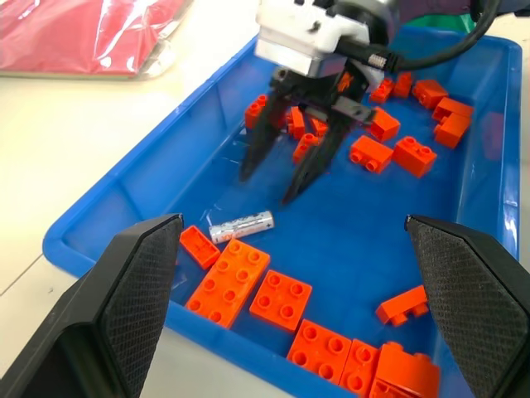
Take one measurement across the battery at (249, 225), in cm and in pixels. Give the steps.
True size ≈ 4.6 cm
Opposite edges: (211, 235), (273, 219)
Size in pixels = √((273 − 211)² + (235 − 219)²) = 64 px
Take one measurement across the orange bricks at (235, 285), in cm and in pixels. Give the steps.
True size ≈ 3.1 cm
Opposite edges: (209, 270), (250, 294)
Size in pixels = √((250 − 209)² + (294 − 270)²) = 48 px
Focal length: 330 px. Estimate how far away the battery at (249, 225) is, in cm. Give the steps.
Depth = focal length × true size / size in pixels = 330 × 4.6 / 64 = 23.7 cm
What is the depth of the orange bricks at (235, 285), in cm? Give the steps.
Depth = focal length × true size / size in pixels = 330 × 3.1 / 48 = 21.3 cm
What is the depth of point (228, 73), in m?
0.28
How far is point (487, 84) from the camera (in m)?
0.31
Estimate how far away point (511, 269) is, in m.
0.07
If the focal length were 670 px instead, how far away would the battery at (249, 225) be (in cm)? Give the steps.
Depth = focal length × true size / size in pixels = 670 × 4.6 / 64 = 48.2 cm
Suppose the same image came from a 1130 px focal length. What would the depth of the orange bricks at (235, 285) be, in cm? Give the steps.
Depth = focal length × true size / size in pixels = 1130 × 3.1 / 48 = 73.0 cm
